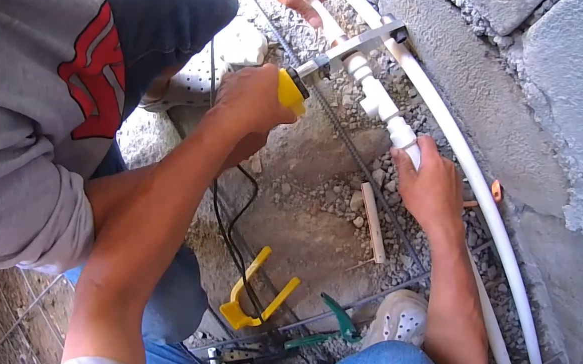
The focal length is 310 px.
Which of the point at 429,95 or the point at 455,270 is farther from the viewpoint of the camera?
the point at 429,95

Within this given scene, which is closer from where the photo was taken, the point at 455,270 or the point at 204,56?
the point at 455,270

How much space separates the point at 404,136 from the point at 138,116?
2.023ft

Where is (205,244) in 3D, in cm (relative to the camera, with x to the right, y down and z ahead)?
(-19.2, 14.0, 65.9)

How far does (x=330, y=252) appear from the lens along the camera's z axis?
1.901ft

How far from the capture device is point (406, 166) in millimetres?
393

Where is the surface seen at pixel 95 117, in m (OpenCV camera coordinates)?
(-0.236, -0.075, 0.310)

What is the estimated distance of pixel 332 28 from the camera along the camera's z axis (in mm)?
409

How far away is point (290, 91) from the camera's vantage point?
0.409 metres

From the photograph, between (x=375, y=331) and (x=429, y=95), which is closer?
(x=429, y=95)

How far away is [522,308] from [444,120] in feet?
1.211

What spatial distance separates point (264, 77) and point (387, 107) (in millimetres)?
173

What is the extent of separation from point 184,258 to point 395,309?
0.388m

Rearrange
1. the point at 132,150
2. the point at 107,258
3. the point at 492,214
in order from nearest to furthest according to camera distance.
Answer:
the point at 107,258 → the point at 492,214 → the point at 132,150

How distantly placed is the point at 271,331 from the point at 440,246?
1.329ft

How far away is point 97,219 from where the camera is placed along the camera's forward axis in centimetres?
27.1

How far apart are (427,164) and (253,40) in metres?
0.393

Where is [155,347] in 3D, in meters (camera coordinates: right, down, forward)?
(-0.224, 0.277, 0.419)

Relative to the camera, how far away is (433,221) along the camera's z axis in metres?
0.345

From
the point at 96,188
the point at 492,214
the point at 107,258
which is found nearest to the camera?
the point at 107,258

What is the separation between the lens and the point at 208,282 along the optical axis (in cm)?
65.2

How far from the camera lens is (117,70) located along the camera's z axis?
0.924 feet

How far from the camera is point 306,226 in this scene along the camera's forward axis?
588 millimetres
